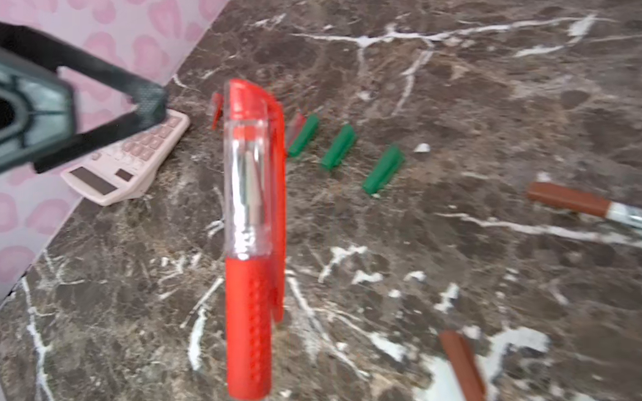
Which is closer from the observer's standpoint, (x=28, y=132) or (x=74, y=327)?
(x=28, y=132)

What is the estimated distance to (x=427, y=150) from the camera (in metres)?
0.35

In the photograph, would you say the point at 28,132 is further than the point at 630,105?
No

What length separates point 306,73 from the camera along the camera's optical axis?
448 millimetres

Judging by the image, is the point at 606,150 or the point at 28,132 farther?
the point at 606,150

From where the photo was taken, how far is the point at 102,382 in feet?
1.18

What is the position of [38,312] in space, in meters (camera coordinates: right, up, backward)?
(-0.333, -0.125, -0.435)

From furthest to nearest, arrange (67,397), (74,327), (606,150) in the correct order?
(74,327)
(67,397)
(606,150)

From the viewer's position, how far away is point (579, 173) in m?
0.31

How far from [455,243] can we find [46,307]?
439 millimetres

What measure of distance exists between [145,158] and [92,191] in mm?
69

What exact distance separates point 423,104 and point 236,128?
0.31 metres

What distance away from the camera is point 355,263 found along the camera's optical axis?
0.33 metres

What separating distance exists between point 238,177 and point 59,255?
1.625 feet

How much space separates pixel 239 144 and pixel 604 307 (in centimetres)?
26.0

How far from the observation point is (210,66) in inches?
20.65

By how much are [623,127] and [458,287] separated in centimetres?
14.5

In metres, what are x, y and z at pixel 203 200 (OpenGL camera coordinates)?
(-0.126, 0.000, -0.420)

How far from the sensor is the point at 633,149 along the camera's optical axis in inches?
11.90

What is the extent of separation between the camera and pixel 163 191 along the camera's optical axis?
0.45m

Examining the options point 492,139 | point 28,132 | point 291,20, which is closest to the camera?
point 28,132

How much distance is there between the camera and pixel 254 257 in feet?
0.29

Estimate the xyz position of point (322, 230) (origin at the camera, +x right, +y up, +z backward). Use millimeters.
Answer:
(-2, -24, -354)
